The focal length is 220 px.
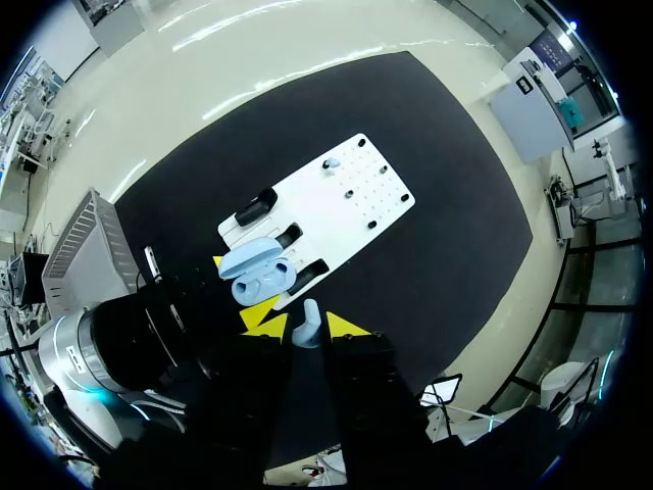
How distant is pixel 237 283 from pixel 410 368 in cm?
36.4

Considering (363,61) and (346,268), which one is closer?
(346,268)

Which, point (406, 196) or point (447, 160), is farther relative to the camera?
point (447, 160)

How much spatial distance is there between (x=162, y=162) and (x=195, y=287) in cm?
24.1

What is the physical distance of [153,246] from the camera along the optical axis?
0.299 m

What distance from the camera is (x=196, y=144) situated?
0.325m

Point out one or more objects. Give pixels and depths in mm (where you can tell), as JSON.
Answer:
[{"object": "open case", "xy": [260, 270], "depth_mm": 149}, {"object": "light blue earbud", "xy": [307, 329]}]

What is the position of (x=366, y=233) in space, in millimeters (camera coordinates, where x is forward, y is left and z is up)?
(332, -82, 8)

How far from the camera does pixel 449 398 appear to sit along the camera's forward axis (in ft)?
2.228

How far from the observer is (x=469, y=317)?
0.346 m

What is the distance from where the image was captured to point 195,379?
27.7 cm

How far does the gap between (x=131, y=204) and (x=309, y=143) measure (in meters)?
0.360

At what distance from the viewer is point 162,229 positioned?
304 mm

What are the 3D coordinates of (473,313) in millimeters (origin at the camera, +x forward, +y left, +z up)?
(348, -342, -162)

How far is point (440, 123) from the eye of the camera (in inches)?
15.26

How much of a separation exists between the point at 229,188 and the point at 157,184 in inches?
5.94

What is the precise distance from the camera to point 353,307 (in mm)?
323
